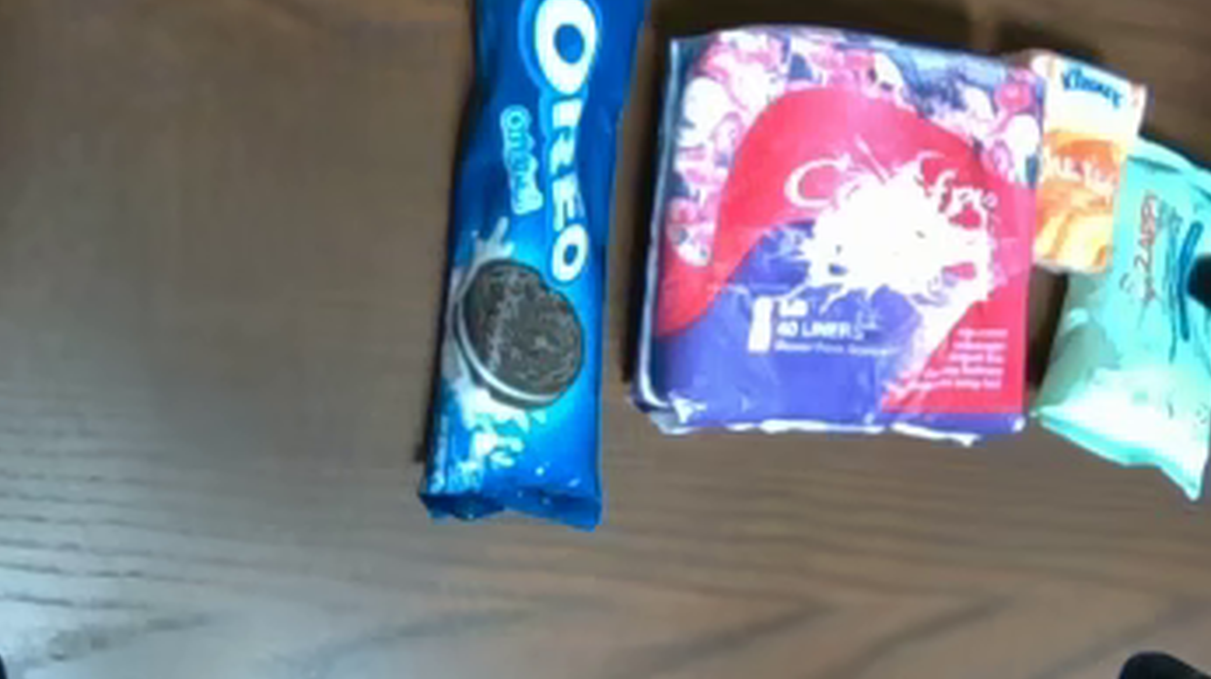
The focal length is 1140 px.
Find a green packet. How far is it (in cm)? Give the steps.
Location: (1135, 379)
Edge pixels: (1112, 461), (1203, 171)
Span in the image = sqrt((1203 - 1112)^2 + (461 - 171)^2) = 304 px
Actual span: about 11.6 cm
Distance from the camera = focal length * actual span / span in the image = 1140 * 11.6 / 304 = 43.5 cm
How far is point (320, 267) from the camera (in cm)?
35.4
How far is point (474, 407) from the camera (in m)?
0.350
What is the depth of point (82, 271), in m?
0.331
